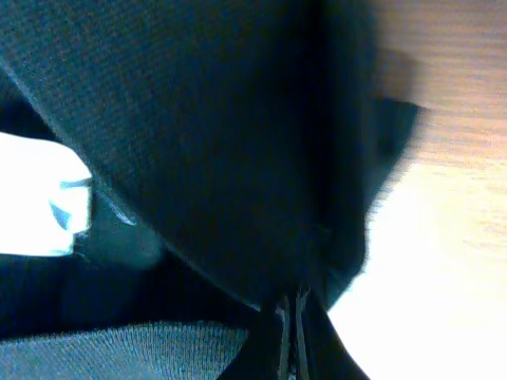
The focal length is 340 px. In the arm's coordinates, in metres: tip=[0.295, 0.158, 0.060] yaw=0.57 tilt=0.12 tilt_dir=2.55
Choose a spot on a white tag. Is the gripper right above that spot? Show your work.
White tag: pixel (22, 212)
Going straight down, the gripper lands at: (298, 212)
Gap right in the picture ≈ -0.141 m
Gap up in the picture ≈ -0.003 m
Picture right, in the arm's axes = (cos(yaw), sin(yaw)) = (cos(0.57), sin(0.57)) = (0.842, 0.540)
Picture up, in the arm's axes = (-sin(yaw), cos(yaw)) = (-0.540, 0.842)
Move = gap right × picture right + gap up × picture up = -0.141 × (0.842, 0.540) + (-0.003) × (-0.540, 0.842) = (-0.117, -0.079) m
New position = tip + move = (0.295, 0.158) + (-0.117, -0.079) = (0.178, 0.079) m
Length of the move = √((-0.117)² + (-0.079)²) = 0.141 m
Lined up (within 0.02 m)? 0.141 ≥ 0.02, so no
